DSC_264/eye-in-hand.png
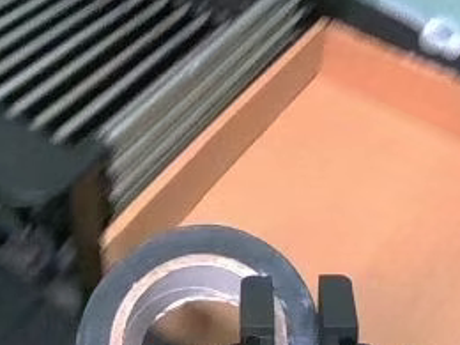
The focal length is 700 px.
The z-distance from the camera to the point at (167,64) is 42.4 centimeters.
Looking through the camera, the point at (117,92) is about 39.0 centimeters away.
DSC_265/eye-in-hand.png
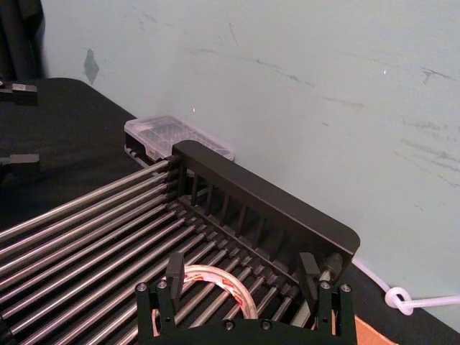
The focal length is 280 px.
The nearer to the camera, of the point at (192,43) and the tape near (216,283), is the tape near (216,283).
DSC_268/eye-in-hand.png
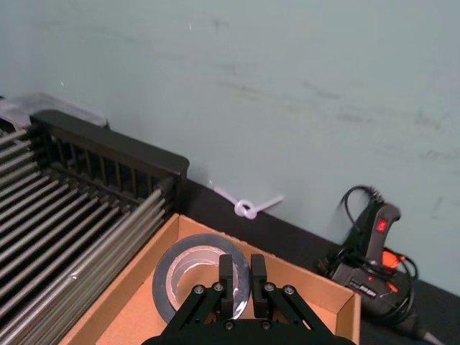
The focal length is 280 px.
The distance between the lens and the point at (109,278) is 24.7 centimeters.
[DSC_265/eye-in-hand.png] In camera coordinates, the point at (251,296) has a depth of 27.1 centimeters.
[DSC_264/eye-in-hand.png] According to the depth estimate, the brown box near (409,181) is 37.7 centimeters from the camera.
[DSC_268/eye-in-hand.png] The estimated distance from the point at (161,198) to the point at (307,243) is 19.1 centimeters.
